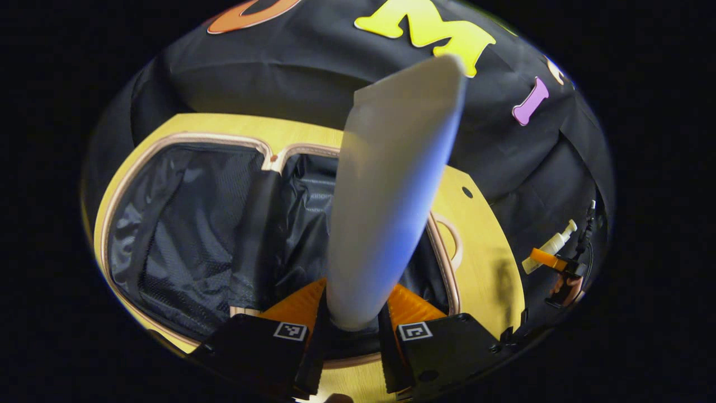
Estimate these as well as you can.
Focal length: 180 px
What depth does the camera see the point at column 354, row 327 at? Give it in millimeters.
101 mm
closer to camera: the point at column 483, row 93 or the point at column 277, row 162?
the point at column 277, row 162
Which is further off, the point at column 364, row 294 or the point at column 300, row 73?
the point at column 300, row 73
